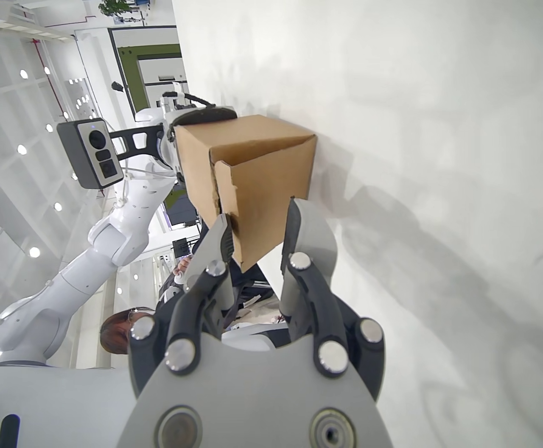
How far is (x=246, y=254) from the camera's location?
143mm

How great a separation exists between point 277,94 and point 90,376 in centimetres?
54.1

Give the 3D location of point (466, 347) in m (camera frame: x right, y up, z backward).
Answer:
(0.094, -0.064, -0.082)

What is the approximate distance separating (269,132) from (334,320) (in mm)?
120

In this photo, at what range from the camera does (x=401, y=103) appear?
0.271 ft

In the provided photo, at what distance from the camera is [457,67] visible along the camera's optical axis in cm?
6.1

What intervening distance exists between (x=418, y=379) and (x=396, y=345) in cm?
2.3

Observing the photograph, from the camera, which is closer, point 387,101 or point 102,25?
point 387,101

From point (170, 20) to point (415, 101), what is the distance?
519.9 cm

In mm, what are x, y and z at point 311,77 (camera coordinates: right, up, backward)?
(29, 86, -128)

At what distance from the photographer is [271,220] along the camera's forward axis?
146mm

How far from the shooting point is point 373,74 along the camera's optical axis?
9.0 cm

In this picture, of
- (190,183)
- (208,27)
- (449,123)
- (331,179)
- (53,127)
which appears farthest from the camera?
(53,127)

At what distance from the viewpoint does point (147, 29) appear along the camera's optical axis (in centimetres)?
110.4

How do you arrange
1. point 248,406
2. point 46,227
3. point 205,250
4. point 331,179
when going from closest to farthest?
point 248,406
point 205,250
point 331,179
point 46,227

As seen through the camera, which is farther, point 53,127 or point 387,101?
point 53,127

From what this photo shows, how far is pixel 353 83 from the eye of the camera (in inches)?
4.00

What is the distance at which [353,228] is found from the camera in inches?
5.27

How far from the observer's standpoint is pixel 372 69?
90 millimetres

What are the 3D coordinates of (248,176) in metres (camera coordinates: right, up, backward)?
(-0.010, 0.020, -0.117)

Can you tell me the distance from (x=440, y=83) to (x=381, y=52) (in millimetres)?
31

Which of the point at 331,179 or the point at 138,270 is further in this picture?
the point at 138,270

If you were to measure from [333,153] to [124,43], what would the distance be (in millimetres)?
1635
